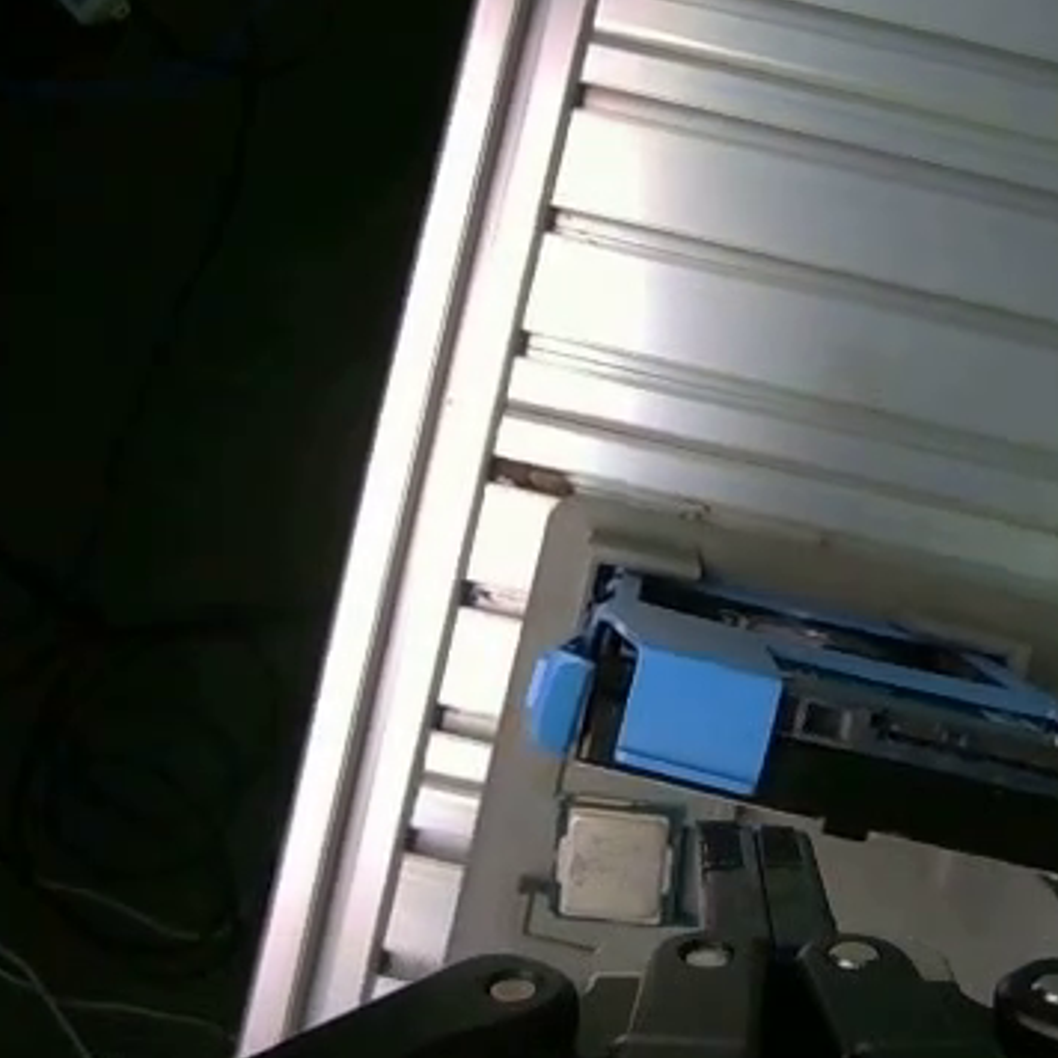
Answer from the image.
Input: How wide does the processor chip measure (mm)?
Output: 34
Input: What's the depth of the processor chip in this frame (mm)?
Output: 347
